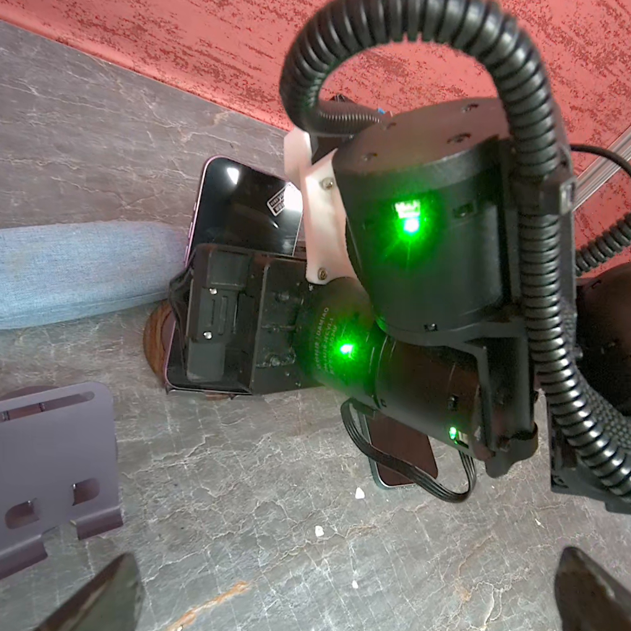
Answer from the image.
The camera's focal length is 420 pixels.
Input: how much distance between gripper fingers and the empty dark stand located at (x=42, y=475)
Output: Close to 18.9 cm.
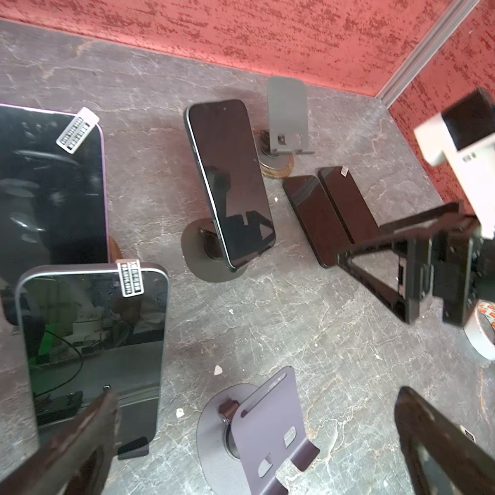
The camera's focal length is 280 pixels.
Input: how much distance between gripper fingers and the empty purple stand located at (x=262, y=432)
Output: Close to 12.0 cm.
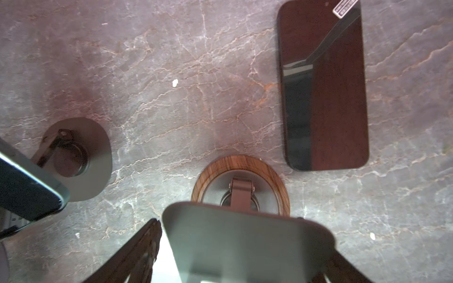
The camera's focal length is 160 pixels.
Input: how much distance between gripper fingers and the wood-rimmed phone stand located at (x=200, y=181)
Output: Close to 6.6 cm.
